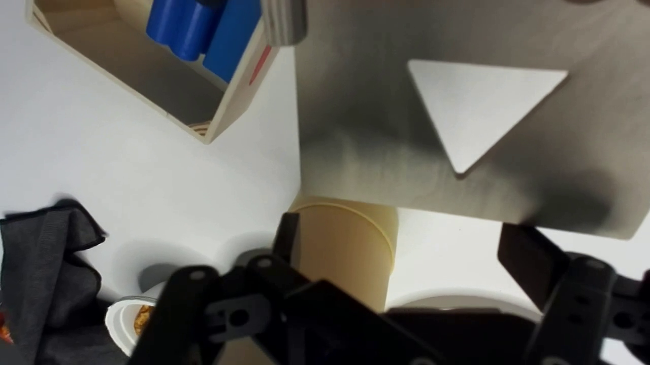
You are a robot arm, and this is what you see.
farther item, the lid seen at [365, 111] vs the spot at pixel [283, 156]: the spot at pixel [283, 156]
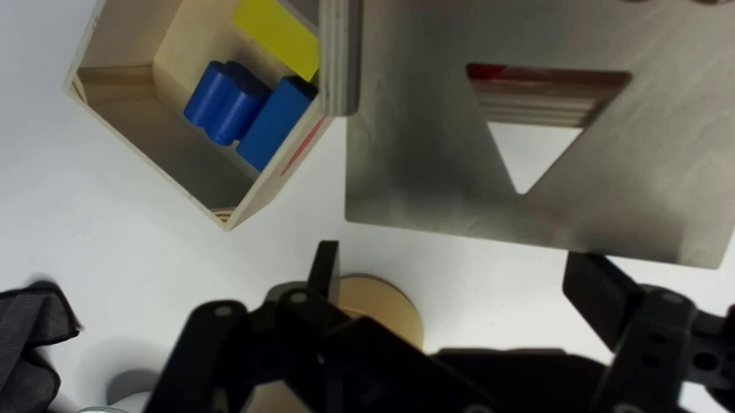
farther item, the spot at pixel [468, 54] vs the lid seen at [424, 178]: the lid seen at [424, 178]
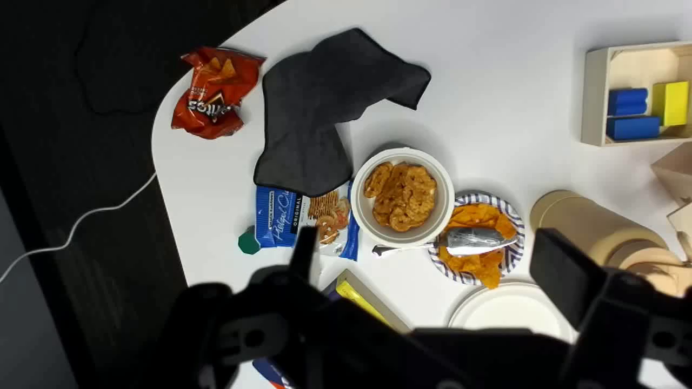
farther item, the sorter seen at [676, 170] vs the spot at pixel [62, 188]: the spot at pixel [62, 188]
